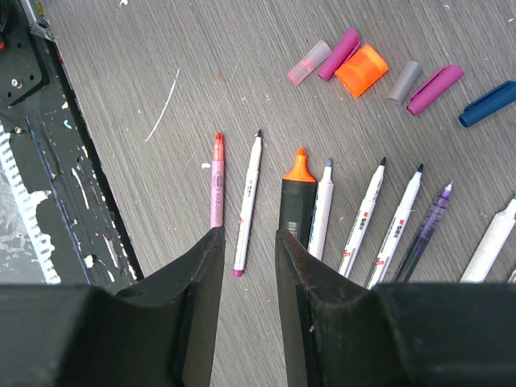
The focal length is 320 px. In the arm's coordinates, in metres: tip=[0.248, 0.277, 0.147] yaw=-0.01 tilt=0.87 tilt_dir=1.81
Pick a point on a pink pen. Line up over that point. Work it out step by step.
Pink pen: at (218, 164)
Spot straight below the gripper: (291, 212)
Error right in the image ≈ -0.068 m
Error up in the image ≈ 0.042 m
Image right, in the arm's axes = (cos(yaw), sin(yaw)) = (cos(-0.01), sin(-0.01)) = (1.000, -0.010)
Image up, in the arm's axes = (-sin(yaw), cos(yaw)) = (0.010, 1.000)
Move = error right × image right + error up × image up = -0.068 × (1.000, -0.010) + 0.042 × (0.010, 1.000) = (-0.068, 0.043) m
Goal = tip + move = (0.248, 0.277) + (-0.068, 0.043) = (0.180, 0.320) m
Distance to move = √((-0.068)² + 0.043²) = 0.080 m
Lined up before moving (within 0.02 m)? 0.080 ≥ 0.02, so no
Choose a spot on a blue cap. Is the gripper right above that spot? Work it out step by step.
Blue cap: at (501, 96)
Spot straight below the gripper: (291, 212)
Error right in the image ≈ 0.147 m
Error up in the image ≈ 0.084 m
Image right, in the arm's axes = (cos(yaw), sin(yaw)) = (cos(-0.01), sin(-0.01)) = (1.000, -0.010)
Image up, in the arm's axes = (-sin(yaw), cos(yaw)) = (0.010, 1.000)
Move = error right × image right + error up × image up = 0.147 × (1.000, -0.010) + 0.084 × (0.010, 1.000) = (0.148, 0.083) m
Goal = tip + move = (0.248, 0.277) + (0.148, 0.083) = (0.396, 0.360) m
Distance to move = √(0.148² + 0.083²) = 0.170 m
Lined up (within 0.02 m)? 0.170 ≥ 0.02, so no
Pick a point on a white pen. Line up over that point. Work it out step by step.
White pen: at (401, 214)
Spot straight below the gripper: (291, 212)
Error right in the image ≈ 0.086 m
Error up in the image ≈ 0.001 m
Image right, in the arm's axes = (cos(yaw), sin(yaw)) = (cos(-0.01), sin(-0.01)) = (1.000, -0.010)
Image up, in the arm's axes = (-sin(yaw), cos(yaw)) = (0.010, 1.000)
Move = error right × image right + error up × image up = 0.086 × (1.000, -0.010) + 0.001 × (0.010, 1.000) = (0.086, 0.000) m
Goal = tip + move = (0.248, 0.277) + (0.086, 0.000) = (0.334, 0.277) m
Distance to move = √(0.086² + 0.000²) = 0.086 m
Lined up before moving (within 0.02 m)? 0.086 ≥ 0.02, so no
